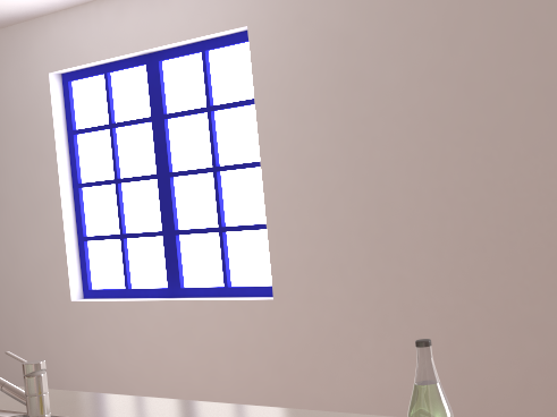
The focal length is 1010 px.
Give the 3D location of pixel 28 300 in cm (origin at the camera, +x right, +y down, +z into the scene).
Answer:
(-162, 60, 673)

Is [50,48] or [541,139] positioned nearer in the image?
[541,139]

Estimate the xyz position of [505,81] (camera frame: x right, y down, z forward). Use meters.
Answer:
(0.98, -0.55, 4.27)

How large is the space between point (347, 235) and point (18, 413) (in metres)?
2.66

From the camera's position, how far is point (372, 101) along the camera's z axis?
4.75 metres

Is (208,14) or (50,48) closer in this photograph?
(208,14)

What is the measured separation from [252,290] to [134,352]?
99 centimetres

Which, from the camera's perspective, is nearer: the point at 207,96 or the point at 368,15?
the point at 368,15

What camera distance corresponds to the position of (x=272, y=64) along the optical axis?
5.15 metres

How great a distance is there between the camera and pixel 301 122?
199 inches

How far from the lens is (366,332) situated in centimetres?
487

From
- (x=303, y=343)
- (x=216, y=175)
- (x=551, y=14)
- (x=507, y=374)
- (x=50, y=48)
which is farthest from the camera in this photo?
(x=50, y=48)

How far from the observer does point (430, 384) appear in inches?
54.1

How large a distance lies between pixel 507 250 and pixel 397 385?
91cm

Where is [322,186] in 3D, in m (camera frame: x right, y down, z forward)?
(0.22, -0.11, 4.99)

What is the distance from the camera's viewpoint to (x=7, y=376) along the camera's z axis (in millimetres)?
6954

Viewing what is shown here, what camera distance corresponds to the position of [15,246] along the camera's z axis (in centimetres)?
678

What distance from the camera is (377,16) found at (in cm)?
470

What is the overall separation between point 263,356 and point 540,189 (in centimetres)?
187

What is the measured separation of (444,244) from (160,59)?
220 centimetres

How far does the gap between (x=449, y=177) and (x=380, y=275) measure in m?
0.62

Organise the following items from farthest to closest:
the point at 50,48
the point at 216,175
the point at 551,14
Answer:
the point at 50,48 > the point at 216,175 > the point at 551,14

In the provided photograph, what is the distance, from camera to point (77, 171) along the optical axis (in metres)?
6.45
